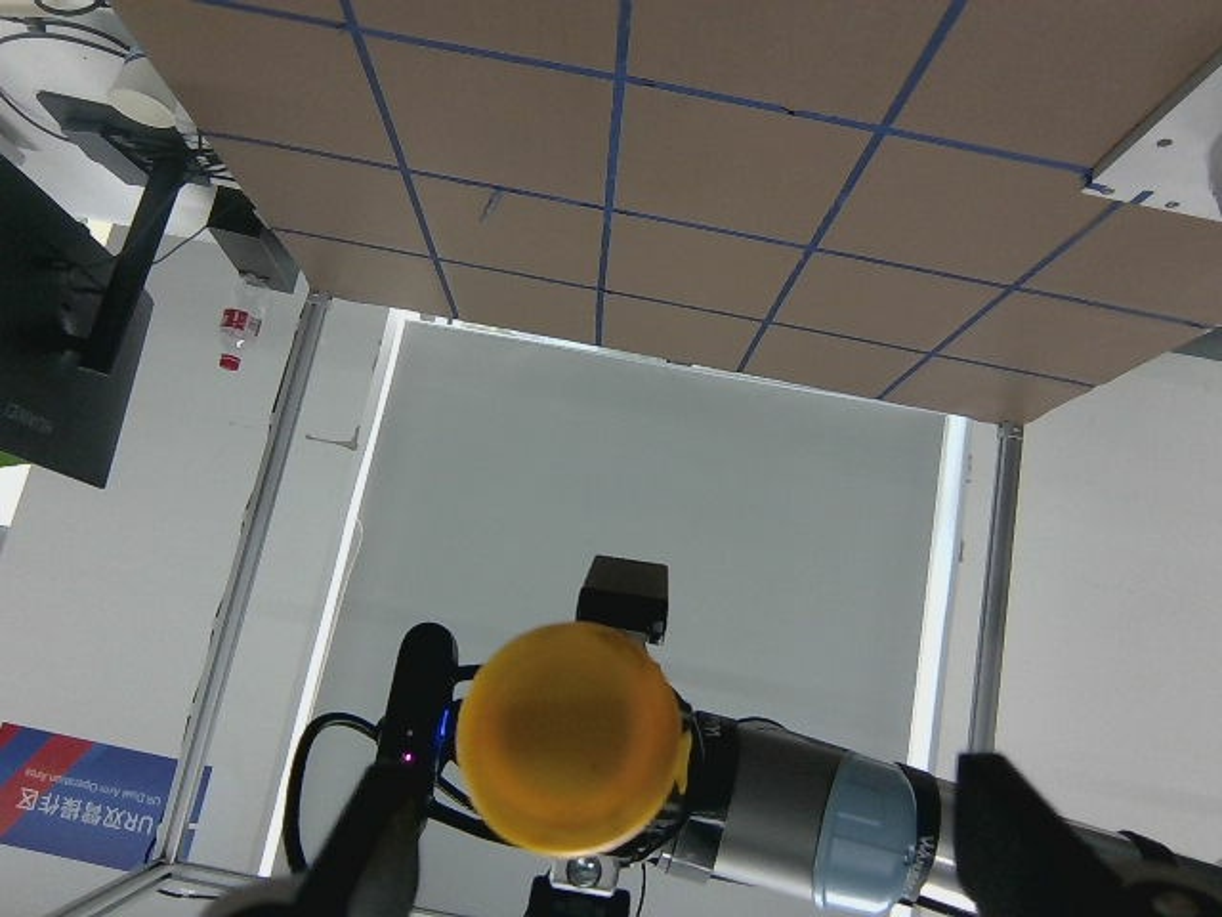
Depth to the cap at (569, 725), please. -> The depth is 0.158 m.
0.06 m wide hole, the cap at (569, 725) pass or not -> yes
